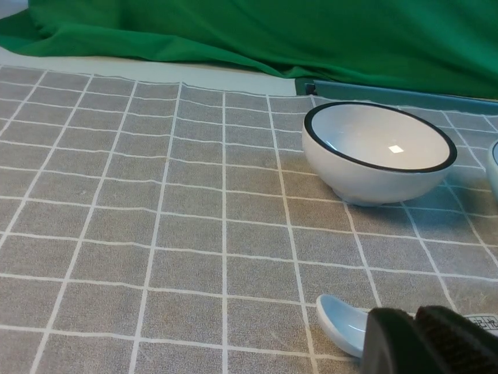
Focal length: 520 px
Out of the bowl at column 380, row 153 and the spoon at column 341, row 318, which is closer in? Reply in plain English.
The spoon is in front.
How wide should I open the fingers to get around the bowl at column 380, row 153? Reply in plain English.
Somewhere near 10.7 centimeters.
